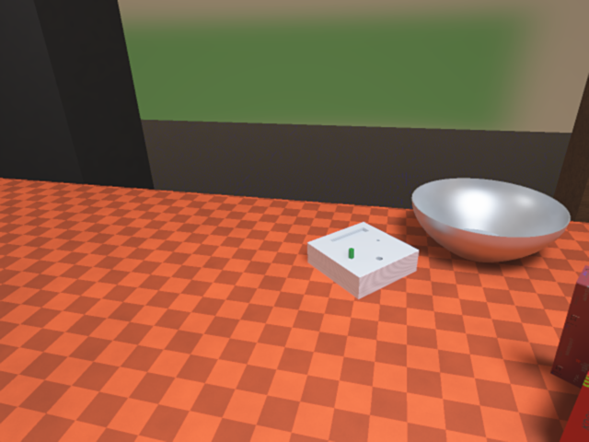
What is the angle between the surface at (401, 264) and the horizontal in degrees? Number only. 90
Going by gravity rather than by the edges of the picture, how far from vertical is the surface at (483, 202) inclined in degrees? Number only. 37
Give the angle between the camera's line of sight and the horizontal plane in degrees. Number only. 26
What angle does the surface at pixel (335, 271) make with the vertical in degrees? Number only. 0
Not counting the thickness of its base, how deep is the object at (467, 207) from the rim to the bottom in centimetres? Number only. 5.6
